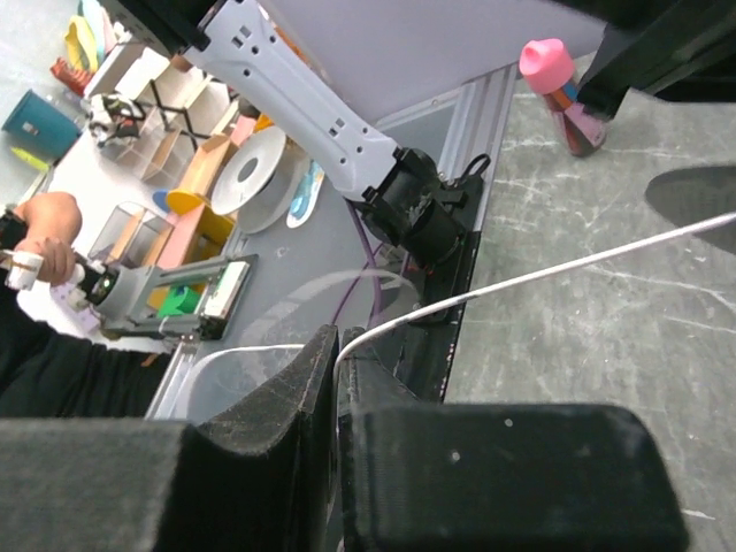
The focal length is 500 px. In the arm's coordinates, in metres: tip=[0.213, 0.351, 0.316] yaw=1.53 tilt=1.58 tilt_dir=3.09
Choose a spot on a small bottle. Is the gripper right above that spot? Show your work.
Small bottle: at (546, 66)
Going straight down, the gripper lands at: (628, 540)
Offset right in the picture ~ 0.081 m (measured in the arm's xy plane; from this camera angle, the point appears left of the landing spot)
Offset up in the picture ~ 0.357 m
Picture right, in the arm's axes = (cos(yaw), sin(yaw)) = (cos(1.53), sin(1.53)) = (0.041, 0.999)
Picture up, in the arm's axes = (-sin(yaw), cos(yaw)) = (-0.999, 0.041)
Move = offset right * picture right + offset up * picture up = 0.081 * (0.041, 0.999) + 0.357 * (-0.999, 0.041) = (-0.353, 0.096) m
Goal = tip + move = (0.213, 0.351) + (-0.353, 0.096) = (-0.140, 0.447) m
Distance to move = sqrt((-0.353)**2 + 0.096**2) = 0.366 m
Lined up (within 0.02 m)? 0.366 >= 0.02, so no
